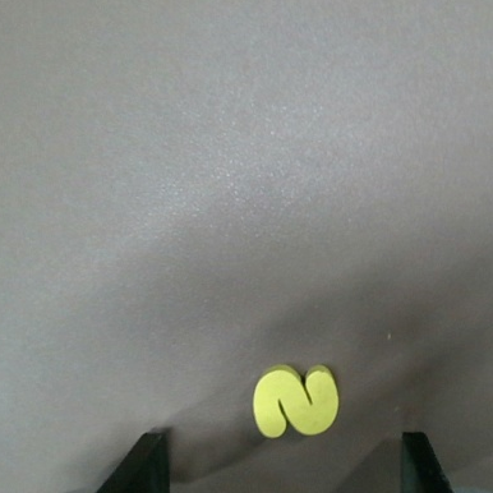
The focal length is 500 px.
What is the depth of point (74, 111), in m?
0.14
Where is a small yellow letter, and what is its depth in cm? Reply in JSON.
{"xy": [281, 399], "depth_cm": 14.8}
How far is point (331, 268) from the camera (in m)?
0.15
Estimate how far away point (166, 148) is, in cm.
14.5
